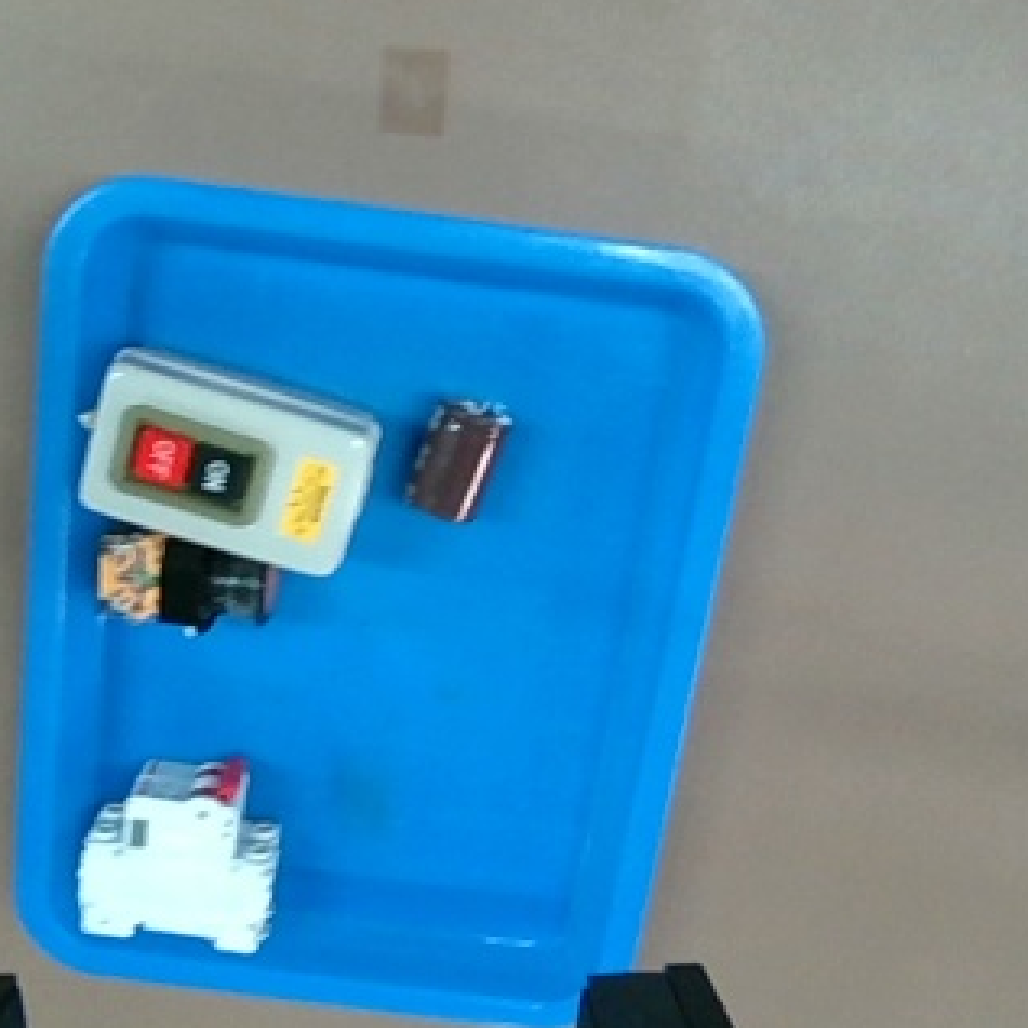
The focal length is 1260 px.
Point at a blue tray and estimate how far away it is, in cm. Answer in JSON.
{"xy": [455, 711], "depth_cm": 53.0}
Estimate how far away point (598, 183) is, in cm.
46.4
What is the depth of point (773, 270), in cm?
47.1
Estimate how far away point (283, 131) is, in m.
0.461
